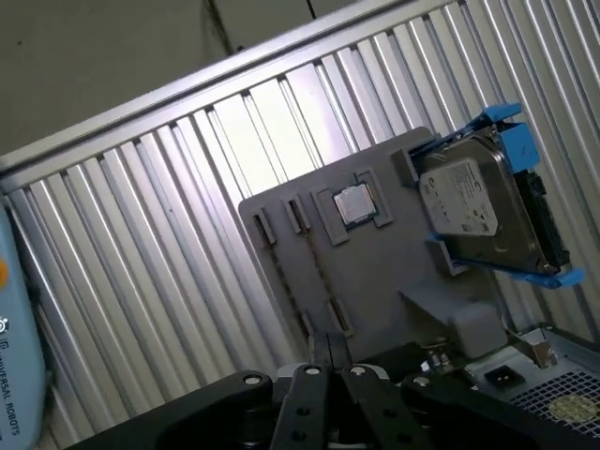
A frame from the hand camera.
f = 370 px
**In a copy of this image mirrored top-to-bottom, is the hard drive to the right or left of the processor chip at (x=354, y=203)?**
right

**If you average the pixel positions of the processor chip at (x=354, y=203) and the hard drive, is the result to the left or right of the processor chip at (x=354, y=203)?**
right

